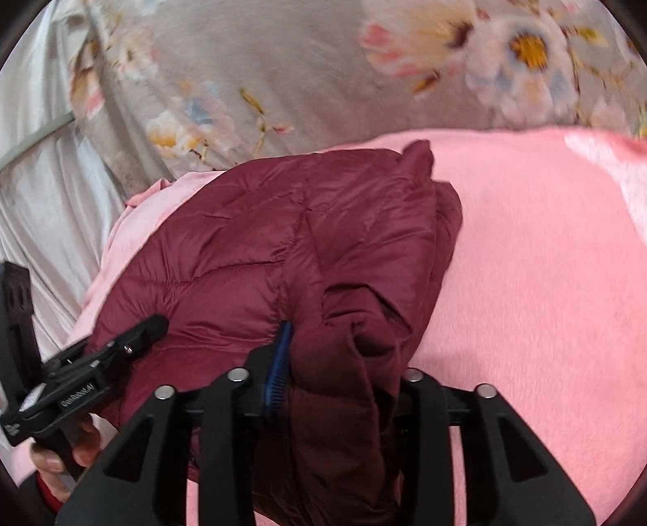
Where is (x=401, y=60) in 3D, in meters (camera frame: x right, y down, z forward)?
(0.107, -0.279, 0.253)

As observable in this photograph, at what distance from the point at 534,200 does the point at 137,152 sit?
789 mm

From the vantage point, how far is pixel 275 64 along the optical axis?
29.6 cm

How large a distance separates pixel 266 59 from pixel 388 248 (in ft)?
1.23

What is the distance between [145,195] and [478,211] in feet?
2.29

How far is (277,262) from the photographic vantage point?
0.451 ft

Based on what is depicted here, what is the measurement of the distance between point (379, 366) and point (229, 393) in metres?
0.05

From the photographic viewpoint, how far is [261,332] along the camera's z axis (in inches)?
5.09

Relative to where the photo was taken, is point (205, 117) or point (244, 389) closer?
point (244, 389)

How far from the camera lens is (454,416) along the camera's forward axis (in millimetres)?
63

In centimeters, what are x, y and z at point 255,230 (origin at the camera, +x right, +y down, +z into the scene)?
(-4.1, -1.9, 14.6)

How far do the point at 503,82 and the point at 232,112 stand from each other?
1.540 ft

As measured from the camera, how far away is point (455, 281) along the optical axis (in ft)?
0.54

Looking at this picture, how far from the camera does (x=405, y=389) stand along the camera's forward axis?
74 mm

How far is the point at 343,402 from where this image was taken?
0.07m

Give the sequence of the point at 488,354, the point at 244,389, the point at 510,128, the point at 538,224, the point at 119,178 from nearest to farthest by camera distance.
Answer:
the point at 244,389 < the point at 488,354 < the point at 538,224 < the point at 510,128 < the point at 119,178

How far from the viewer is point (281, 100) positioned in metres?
0.35

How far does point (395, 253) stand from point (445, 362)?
0.07 m

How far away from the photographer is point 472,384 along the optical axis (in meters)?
0.10

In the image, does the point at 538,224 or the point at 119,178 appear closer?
the point at 538,224

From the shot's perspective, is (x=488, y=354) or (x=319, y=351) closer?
(x=319, y=351)

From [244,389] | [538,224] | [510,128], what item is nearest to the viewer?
[244,389]

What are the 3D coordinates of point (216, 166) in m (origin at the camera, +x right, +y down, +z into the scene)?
(-0.252, -0.225, 0.523)
